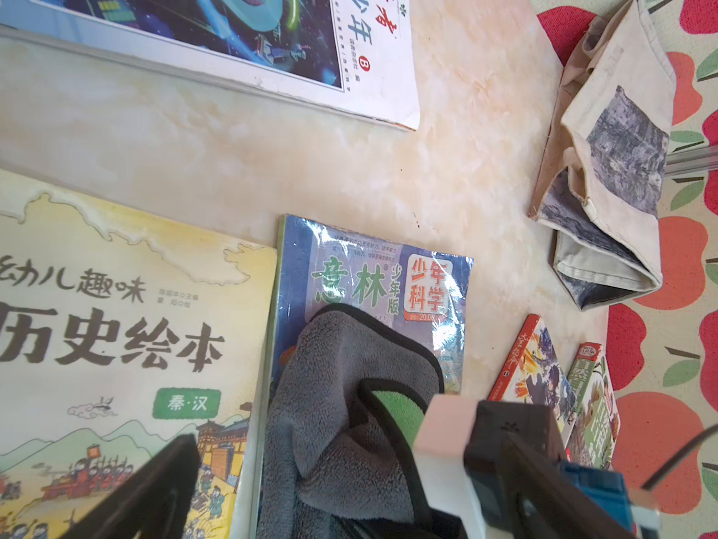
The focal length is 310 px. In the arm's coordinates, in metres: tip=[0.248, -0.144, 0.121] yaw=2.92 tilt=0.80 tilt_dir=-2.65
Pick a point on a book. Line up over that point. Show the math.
Book: pixel (323, 54)
Spot straight below the gripper: (236, 369)
Error right in the picture ≈ 0.055 m
Error up in the picture ≈ 0.191 m
Picture right, in the arm's axes = (cos(yaw), sin(yaw)) = (cos(2.92), sin(2.92)) = (-0.976, 0.220)
Picture up, in the arm's axes = (-sin(yaw), cos(yaw)) = (-0.220, -0.976)
Move = error right * picture right + error up * picture up = 0.055 * (-0.976, 0.220) + 0.191 * (-0.220, -0.976) = (-0.096, -0.174) m
New position = tip + move = (0.248, -0.144) + (-0.096, -0.174) = (0.152, -0.318) m
Distance to move = sqrt((-0.096)^2 + (-0.174)^2) = 0.199 m
Already lined up (within 0.02 m)? 0.199 >= 0.02, so no
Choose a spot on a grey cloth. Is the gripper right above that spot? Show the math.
Grey cloth: pixel (332, 471)
Spot straight below the gripper: (236, 369)
Error right in the picture ≈ 0.034 m
Error up in the picture ≈ -0.046 m
Picture right, in the arm's axes = (cos(yaw), sin(yaw)) = (cos(2.92), sin(2.92)) = (-0.976, 0.220)
Picture up, in the arm's axes = (-sin(yaw), cos(yaw)) = (-0.220, -0.976)
Move = error right * picture right + error up * picture up = 0.034 * (-0.976, 0.220) + (-0.046) * (-0.220, -0.976) = (-0.023, 0.052) m
New position = tip + move = (0.248, -0.144) + (-0.023, 0.052) = (0.225, -0.092) m
Distance to move = sqrt((-0.023)^2 + 0.052^2) = 0.057 m
Lined up (within 0.02 m)? 0.057 >= 0.02, so no
